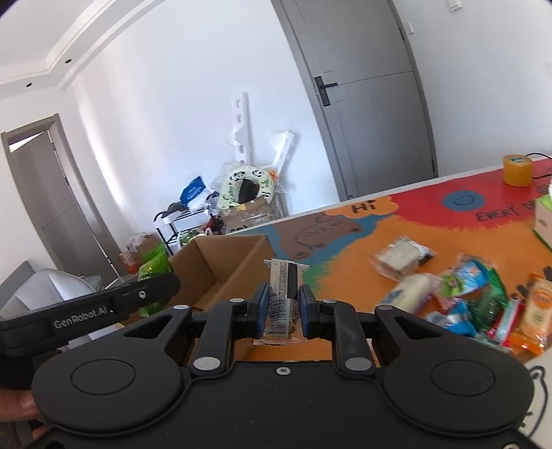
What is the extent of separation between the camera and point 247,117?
182.1cm

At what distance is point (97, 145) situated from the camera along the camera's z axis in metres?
2.084

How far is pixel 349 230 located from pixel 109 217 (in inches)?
109.57

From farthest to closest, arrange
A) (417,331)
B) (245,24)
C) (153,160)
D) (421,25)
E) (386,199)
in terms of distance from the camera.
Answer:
1. (153,160)
2. (245,24)
3. (421,25)
4. (386,199)
5. (417,331)

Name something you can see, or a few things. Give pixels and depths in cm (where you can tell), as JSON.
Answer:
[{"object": "clear bar", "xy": [285, 307]}, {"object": "table", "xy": [345, 276], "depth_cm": 37.8}]

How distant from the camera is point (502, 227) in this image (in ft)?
1.035

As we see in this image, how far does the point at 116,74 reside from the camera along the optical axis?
171.6 cm

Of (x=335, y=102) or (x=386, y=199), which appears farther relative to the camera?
(x=335, y=102)

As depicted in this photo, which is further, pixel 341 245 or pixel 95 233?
pixel 95 233

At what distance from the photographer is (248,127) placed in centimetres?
184.9

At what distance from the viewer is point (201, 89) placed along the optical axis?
1.769m

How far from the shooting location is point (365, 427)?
0.036m

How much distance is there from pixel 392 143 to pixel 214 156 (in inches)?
56.05

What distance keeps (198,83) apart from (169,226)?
4.306 ft

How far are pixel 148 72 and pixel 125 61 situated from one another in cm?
32.7

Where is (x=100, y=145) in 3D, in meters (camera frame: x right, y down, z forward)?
(-1.875, -0.848, 2.082)

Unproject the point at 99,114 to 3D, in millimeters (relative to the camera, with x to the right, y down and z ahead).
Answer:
(-1836, -1136, 1921)

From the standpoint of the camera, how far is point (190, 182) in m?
2.104
